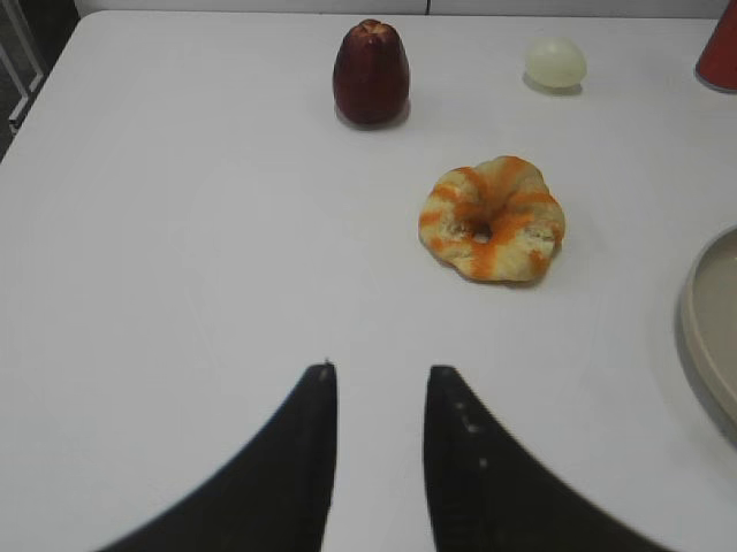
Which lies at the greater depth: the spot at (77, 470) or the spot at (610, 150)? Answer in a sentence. Comparing the spot at (610, 150) and the spot at (77, 470), the more distant object is the spot at (610, 150).
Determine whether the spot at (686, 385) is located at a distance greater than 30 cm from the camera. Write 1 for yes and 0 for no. 1
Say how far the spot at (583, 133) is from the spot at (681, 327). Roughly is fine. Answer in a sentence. In the real scene, the spot at (583, 133) and the spot at (681, 327) are separated by 20 cm, point to point.
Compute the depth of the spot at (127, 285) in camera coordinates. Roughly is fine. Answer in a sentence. In this image, the depth of the spot at (127, 285) is roughly 38 cm.
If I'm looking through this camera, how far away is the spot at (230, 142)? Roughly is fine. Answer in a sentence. The distance from the camera to the spot at (230, 142) is 48 cm.
